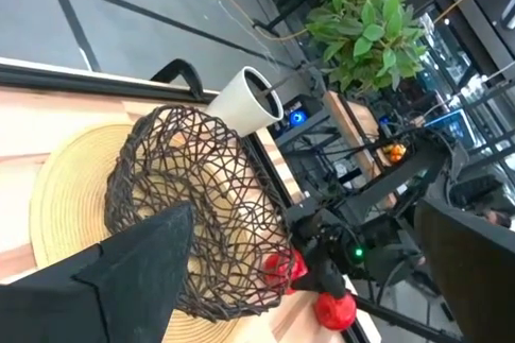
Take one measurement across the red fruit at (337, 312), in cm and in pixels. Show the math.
Real size: about 8.2 cm
Opposite edges: (314, 312), (355, 312)
Size in the image = 355 - 314 = 41 px
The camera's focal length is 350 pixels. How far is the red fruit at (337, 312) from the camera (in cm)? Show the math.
Distance = focal length * real size / size in the image = 350 * 8.2 / 41 = 70.0 cm
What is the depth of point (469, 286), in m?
0.080
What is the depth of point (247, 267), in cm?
56.0
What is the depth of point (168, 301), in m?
0.088
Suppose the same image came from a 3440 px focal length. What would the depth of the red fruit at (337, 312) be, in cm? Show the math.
Distance = focal length * real size / size in the image = 3440 * 8.2 / 41 = 688.0 cm
